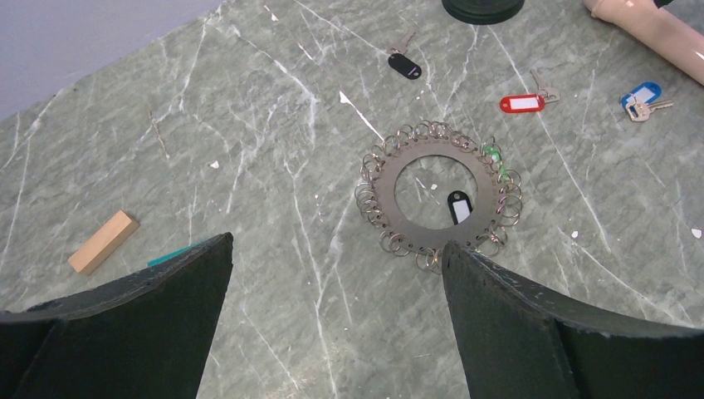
### If the red-tagged key @ (x=526, y=103) is tapped gently on its left side as the camera sees it, so it shifts a bit, are the blue-tagged key @ (x=646, y=93) and the red-tagged key @ (x=526, y=103) closer together or further apart afterwards?
closer together

### A person stands opposite the camera, facing it. Is 'reach left from the blue-tagged key @ (x=646, y=93)' the right advice for getting the red-tagged key @ (x=526, y=103)?
no

